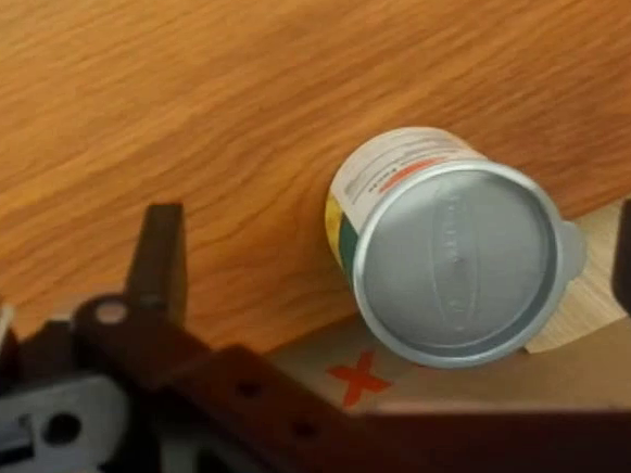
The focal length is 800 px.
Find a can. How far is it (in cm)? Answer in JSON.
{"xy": [457, 248], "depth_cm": 22.9}
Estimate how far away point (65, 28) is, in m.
0.270
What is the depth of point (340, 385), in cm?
29.3
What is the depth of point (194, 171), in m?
0.284
